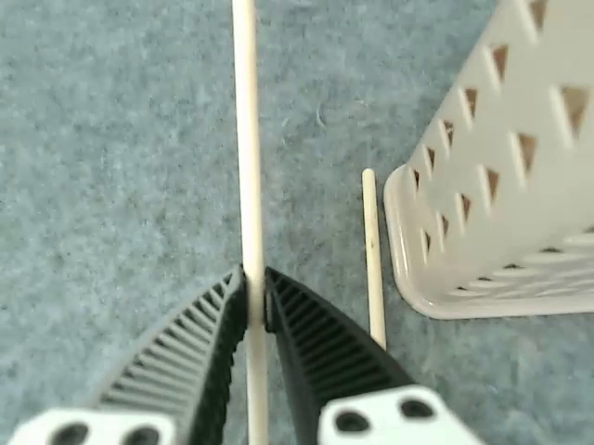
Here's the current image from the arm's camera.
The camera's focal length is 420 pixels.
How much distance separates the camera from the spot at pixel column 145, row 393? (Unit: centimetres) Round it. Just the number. 8
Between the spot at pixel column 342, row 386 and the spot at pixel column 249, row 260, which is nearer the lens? spot at pixel column 342, row 386
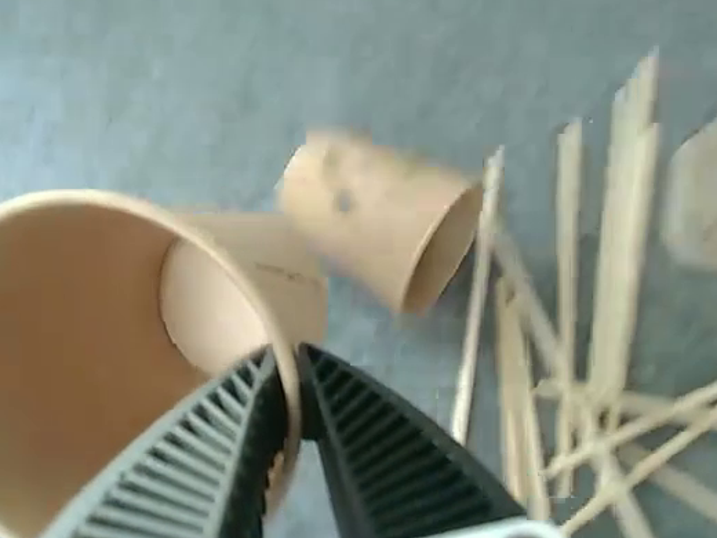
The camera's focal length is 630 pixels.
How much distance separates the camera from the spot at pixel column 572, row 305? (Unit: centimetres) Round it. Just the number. 31
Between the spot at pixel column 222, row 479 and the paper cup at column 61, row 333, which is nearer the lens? spot at pixel column 222, row 479
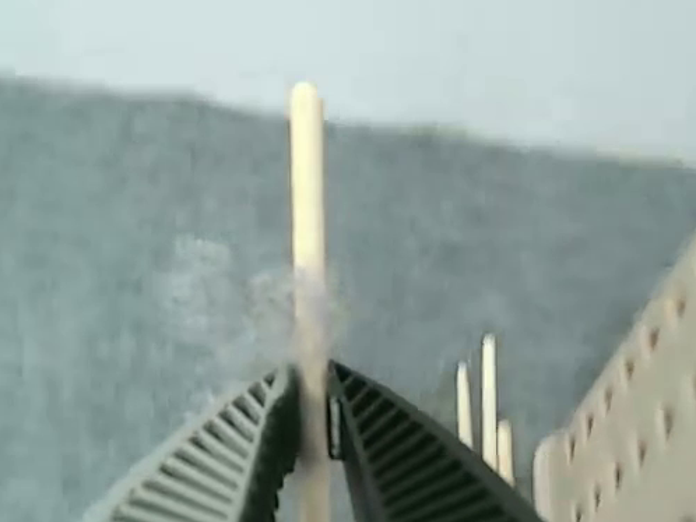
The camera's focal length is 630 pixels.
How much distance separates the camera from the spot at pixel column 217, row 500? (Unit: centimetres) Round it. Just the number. 9
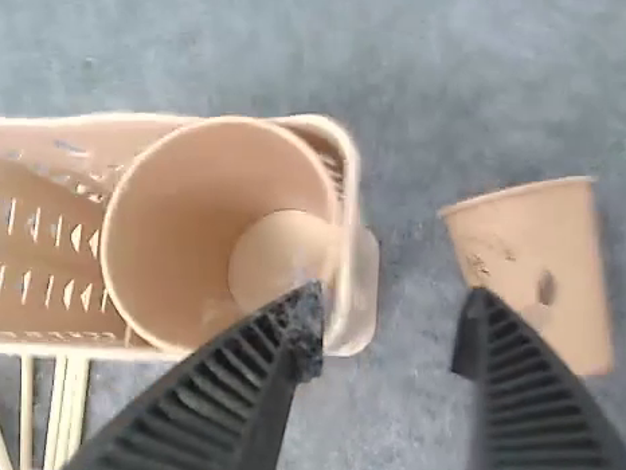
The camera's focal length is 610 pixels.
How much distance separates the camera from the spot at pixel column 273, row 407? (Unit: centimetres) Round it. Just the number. 11
